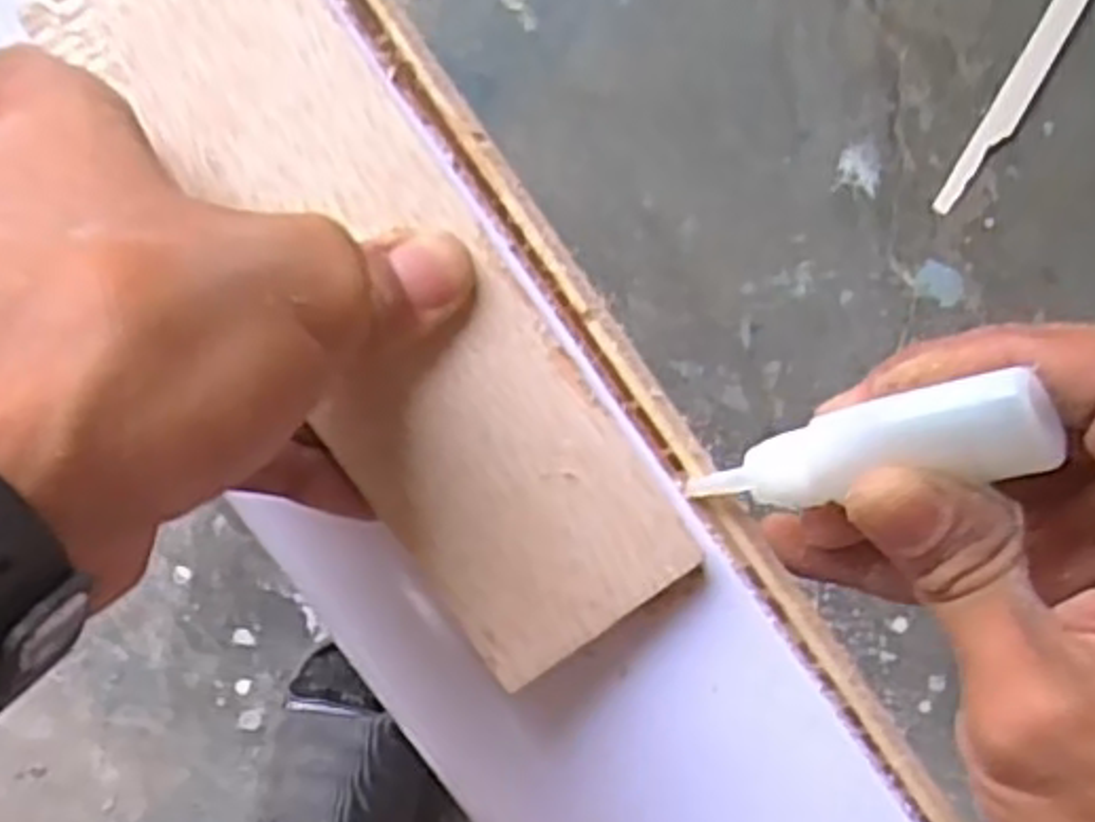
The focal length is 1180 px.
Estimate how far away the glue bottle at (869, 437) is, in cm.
24.8
